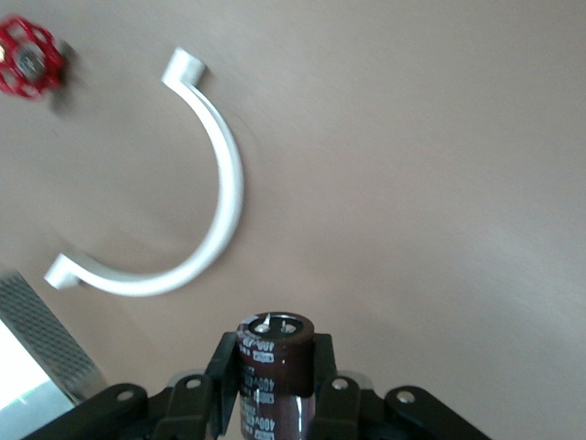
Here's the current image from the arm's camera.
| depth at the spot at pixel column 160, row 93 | 0.28m |
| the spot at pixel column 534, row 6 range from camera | 0.24m |
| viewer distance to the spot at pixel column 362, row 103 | 0.26m |
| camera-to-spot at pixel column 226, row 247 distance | 0.29m |
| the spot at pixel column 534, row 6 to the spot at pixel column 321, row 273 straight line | 0.22m |
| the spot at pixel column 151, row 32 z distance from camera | 0.27m |
